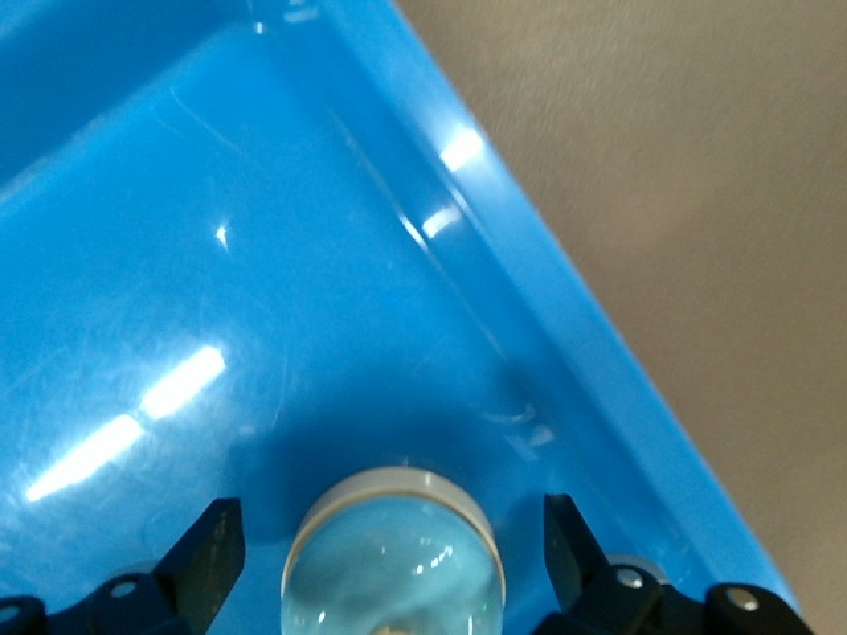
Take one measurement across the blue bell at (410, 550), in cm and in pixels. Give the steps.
Physical size ≈ 6.0 cm
Opposite edges: (290, 550), (496, 550)
Size in pixels = 496 - 290 = 206 px
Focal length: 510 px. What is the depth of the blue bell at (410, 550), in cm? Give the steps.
Depth = focal length · physical size / size in pixels = 510 · 6.0 / 206 = 14.9 cm
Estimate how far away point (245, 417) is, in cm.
15.5
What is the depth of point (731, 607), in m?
0.093
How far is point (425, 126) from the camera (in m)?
0.123
